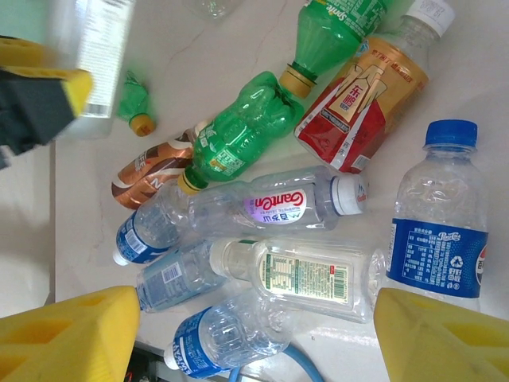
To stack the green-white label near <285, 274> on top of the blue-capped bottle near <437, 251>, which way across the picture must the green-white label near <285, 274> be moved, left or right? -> right
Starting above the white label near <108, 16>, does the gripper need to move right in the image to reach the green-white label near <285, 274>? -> yes
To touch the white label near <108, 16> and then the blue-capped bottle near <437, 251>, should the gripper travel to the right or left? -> right
